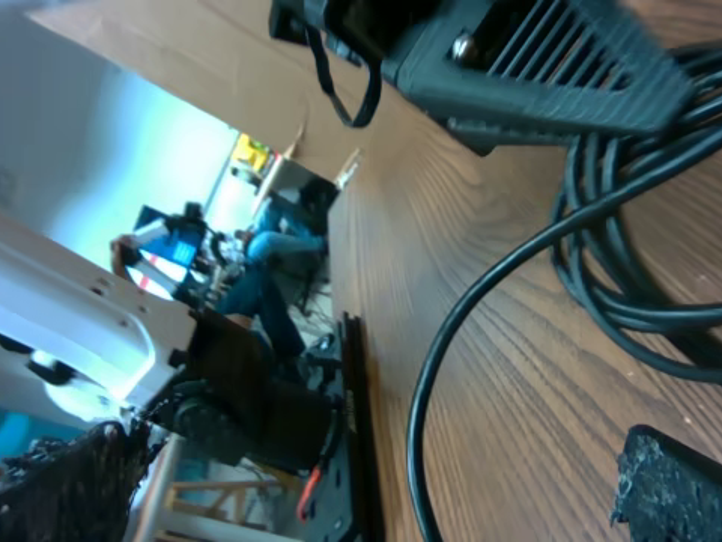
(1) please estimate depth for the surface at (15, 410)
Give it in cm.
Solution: ~373.2 cm.
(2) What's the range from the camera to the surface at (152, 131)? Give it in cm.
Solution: ~373.8 cm.
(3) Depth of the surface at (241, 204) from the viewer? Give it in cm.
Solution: ~380.3 cm.
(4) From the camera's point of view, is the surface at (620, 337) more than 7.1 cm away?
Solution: Yes.
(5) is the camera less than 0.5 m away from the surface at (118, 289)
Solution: Yes.
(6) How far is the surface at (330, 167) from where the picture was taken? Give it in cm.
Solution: ~87.0 cm.
